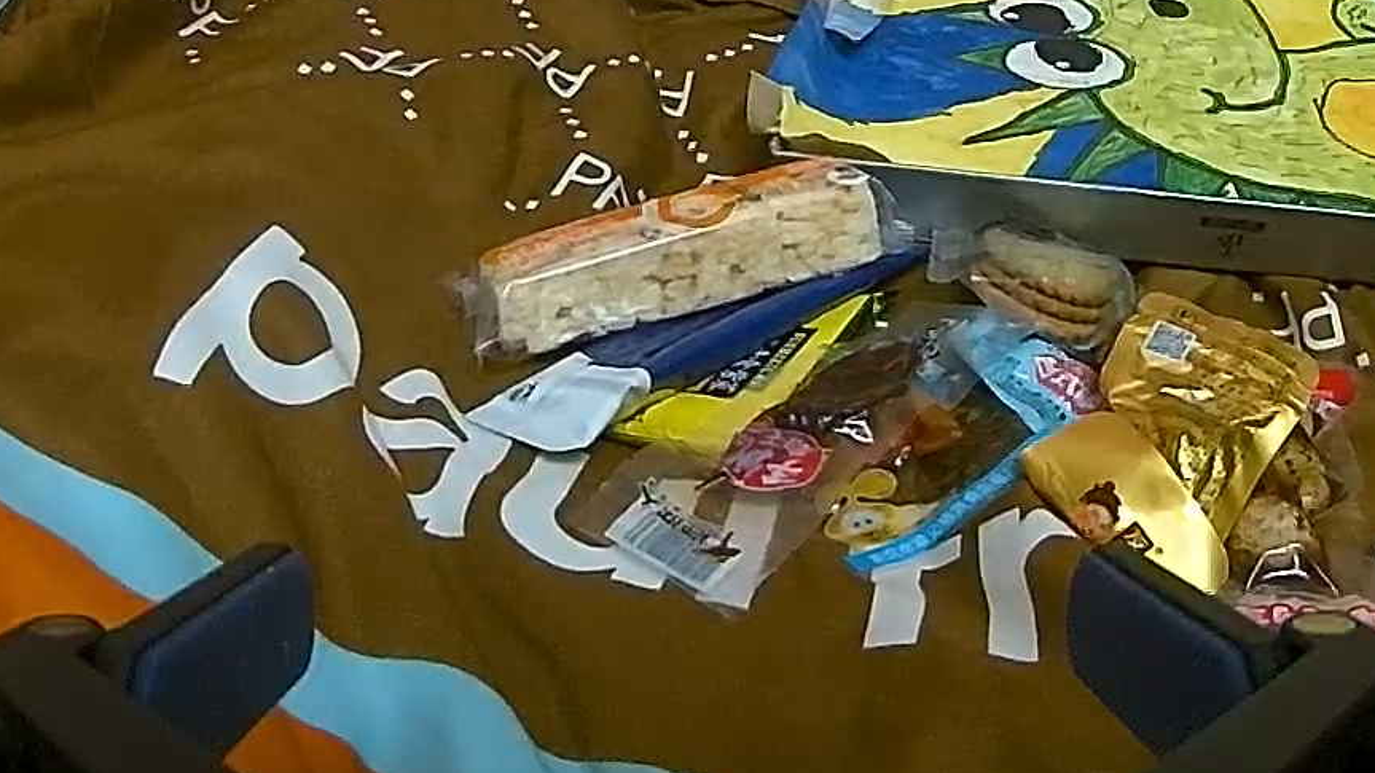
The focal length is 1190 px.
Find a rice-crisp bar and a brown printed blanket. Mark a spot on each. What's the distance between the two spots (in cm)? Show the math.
Rice-crisp bar: pixel (682, 252), depth: about 36.6 cm
Brown printed blanket: pixel (78, 180), depth: about 34.8 cm
Difference across the image: about 19.8 cm
Depth difference = 36.6 - 34.8 = 1.8 cm
Total distance = sqrt(difference across the image^2 + depth difference^2) = sqrt(19.8^2 + 1.8^2) = 19.9 cm
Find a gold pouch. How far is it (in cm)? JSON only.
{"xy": [1206, 391], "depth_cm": 32.8}
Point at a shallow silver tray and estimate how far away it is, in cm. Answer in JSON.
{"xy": [1241, 228], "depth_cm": 38.8}
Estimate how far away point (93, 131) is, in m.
0.37
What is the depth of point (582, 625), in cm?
26.2
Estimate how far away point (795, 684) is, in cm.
25.2
